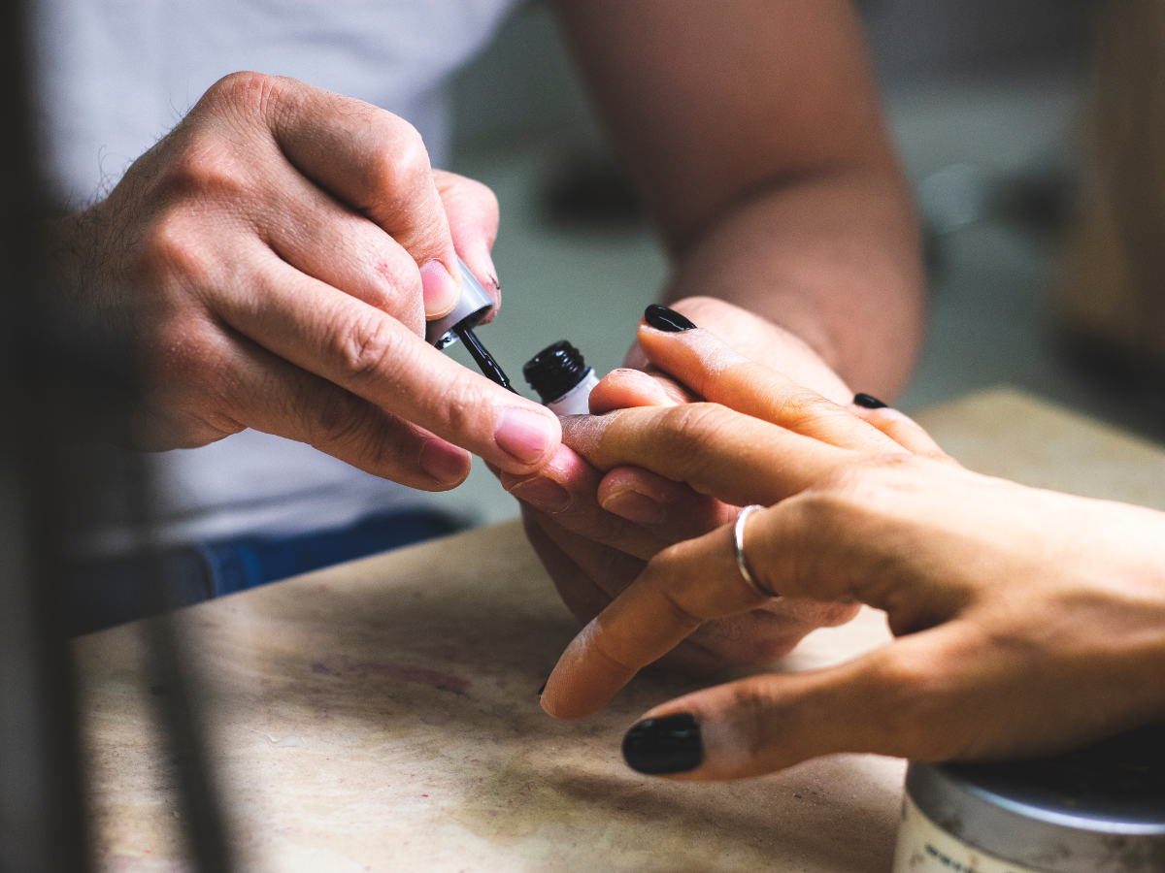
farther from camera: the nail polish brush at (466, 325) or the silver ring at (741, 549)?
nail polish brush

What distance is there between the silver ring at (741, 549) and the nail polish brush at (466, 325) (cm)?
9.8

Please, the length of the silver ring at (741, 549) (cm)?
1.8

